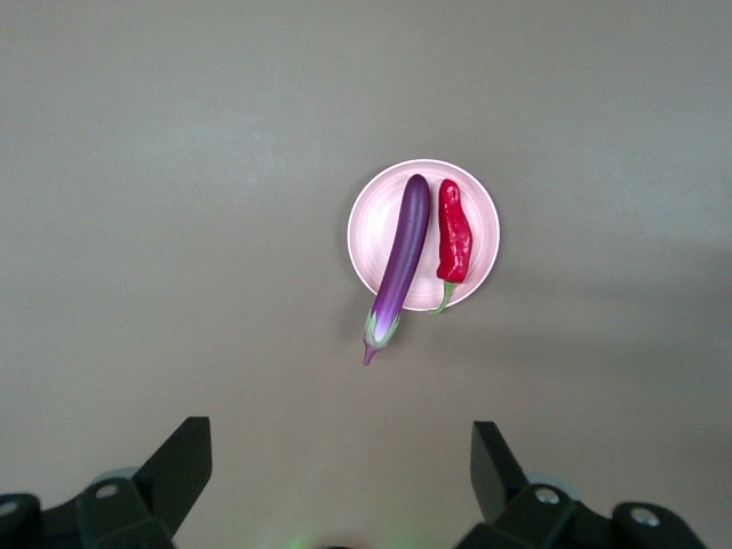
Operator: Compare the depth of pixel x=95, y=309 and pixel x=58, y=524. Which is farther?
Robot: Pixel x=95, y=309.
Operator: I want to know how far pixel x=482, y=149 is from pixel x=95, y=309. Report lengths in inches.
Robot: Roughly 23.5 in.
Operator: So how far away from us is pixel x=277, y=379 in this picture in inches?
Robot: Roughly 25.6 in.
Operator: Can you tell how far pixel x=657, y=198 is from the camera in inches?
Robot: Roughly 22.7 in.
Operator: What's the distance from my viewpoint to pixel x=589, y=460 in inches?
Robot: Roughly 25.1 in.
Operator: distance camera pixel x=533, y=158
Report lengths in inches.
Robot: Roughly 22.8 in.
Operator: Give me the range from the camera to pixel x=482, y=149. Report lengths in inches.
Robot: Roughly 22.9 in.
